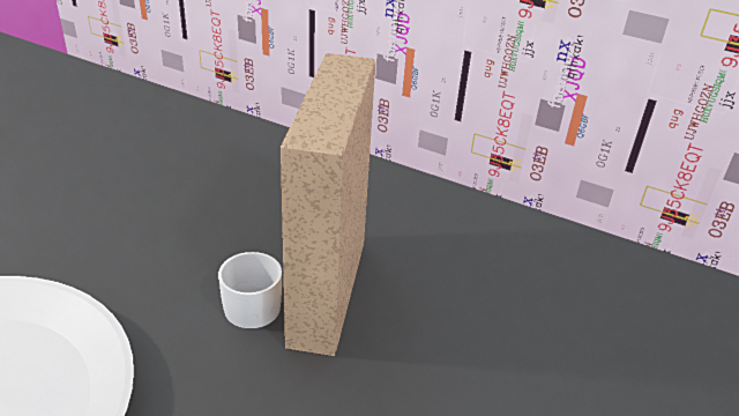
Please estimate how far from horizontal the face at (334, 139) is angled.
Approximately 0 degrees.
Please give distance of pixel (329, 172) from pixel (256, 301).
Approximately 4.6 inches.
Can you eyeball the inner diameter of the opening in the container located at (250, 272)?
Approximately 1.4 inches.
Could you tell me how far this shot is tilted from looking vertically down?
Approximately 53 degrees.
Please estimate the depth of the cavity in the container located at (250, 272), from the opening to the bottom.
Approximately 1.1 inches.
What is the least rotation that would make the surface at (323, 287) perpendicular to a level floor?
Approximately 0 degrees.
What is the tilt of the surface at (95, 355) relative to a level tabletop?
Approximately 31 degrees.
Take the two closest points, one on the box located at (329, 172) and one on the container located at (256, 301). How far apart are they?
Approximately 0.4 inches.
